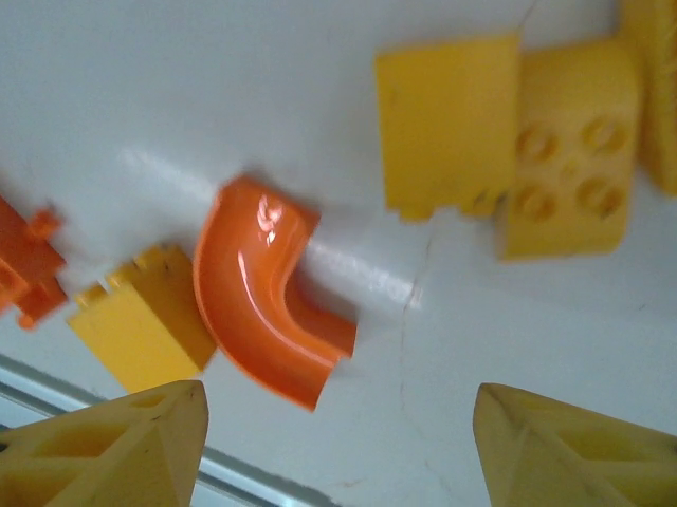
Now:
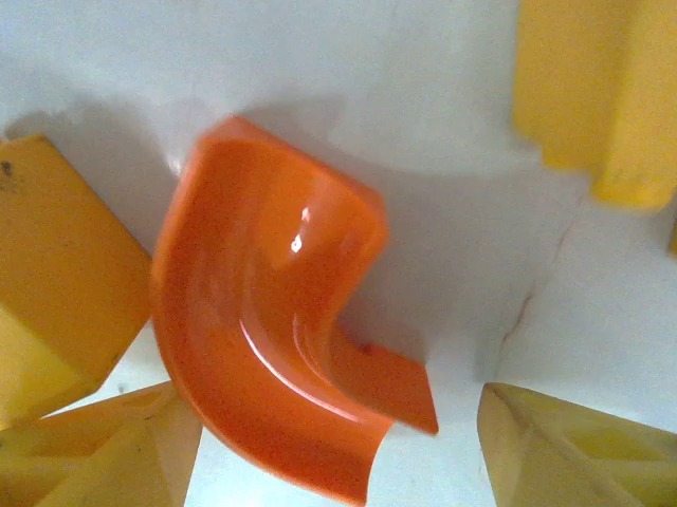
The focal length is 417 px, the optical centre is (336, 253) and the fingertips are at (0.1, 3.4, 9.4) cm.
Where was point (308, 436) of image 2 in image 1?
[281, 362]
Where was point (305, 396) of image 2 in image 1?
[280, 336]
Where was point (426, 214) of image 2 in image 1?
[345, 230]
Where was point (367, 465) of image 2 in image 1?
[319, 386]
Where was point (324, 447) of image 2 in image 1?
[291, 370]
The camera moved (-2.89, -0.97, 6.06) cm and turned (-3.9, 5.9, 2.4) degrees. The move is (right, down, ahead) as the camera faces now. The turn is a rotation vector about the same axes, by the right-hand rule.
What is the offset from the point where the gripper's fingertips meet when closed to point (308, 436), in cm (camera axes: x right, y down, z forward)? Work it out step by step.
Match in image 1: (281, 362)
Lens distortion: small
Corrected for the turn = (281, 362) rotated by (3.9, -5.9, -2.4) degrees = (242, 337)
Shift in y = 337 - 436 = -99 px
Pixels from centre = 337 - 253 = 84 px
Depth = (focal length * move down - pixels from centre * move ahead) / shift = (417 * (-0.97) - 84 * 6.06) / (-99) = (-404.49 - 509.04) / (-99) = -913.53 / (-99) = 9.2 cm
Right of the camera = (x - centre x) * depth / focal length = (308 - 336) * 9.2 / 417 = -0.6 cm
Down from the camera = (y - centre y) * depth / focal length = (436 - 253) * 9.2 / 417 = 4.0 cm
Offset = (right, down, depth) - fingertips = (-0.6, 4.0, 9.2) - (0.1, 3.4, 9.4) = (-0.7, 0.6, -0.2) cm
Between the fingers? yes
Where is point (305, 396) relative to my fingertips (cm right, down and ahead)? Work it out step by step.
Match in image 1: (280, 336)
Lens distortion: small
Corrected for the turn = (280, 336) rotated by (3.9, -5.9, -2.4) degrees = (239, 311)
Shift in y = 311 - 396 = -85 px
Pixels from centre = 311 - 253 = 58 px
Depth = (focal length * move down - pixels from centre * move ahead) / shift = (417 * (-0.97) - 58 * 6.06) / (-85) = (-404.49 - 351.48) / (-85) = -755.97 / (-85) = 8.9 cm
Right of the camera = (x - centre x) * depth / focal length = (305 - 336) * 8.9 / 417 = -0.7 cm
Down from the camera = (y - centre y) * depth / focal length = (396 - 253) * 8.9 / 417 = 3.1 cm
Offset = (right, down, depth) - fingertips = (-0.7, 3.1, 8.9) - (0.1, 3.4, 9.4) = (-0.8, -0.3, -0.5) cm
Between the fingers? yes
